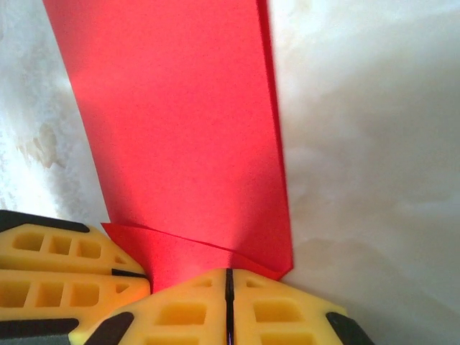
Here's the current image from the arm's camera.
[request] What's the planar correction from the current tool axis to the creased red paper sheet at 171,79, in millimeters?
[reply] left by 19 mm, then up by 61 mm
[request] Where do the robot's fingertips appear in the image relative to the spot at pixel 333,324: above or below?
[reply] above
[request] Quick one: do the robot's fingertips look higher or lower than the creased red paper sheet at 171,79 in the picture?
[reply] lower
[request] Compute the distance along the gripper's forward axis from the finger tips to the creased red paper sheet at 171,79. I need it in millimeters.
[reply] roughly 26 mm
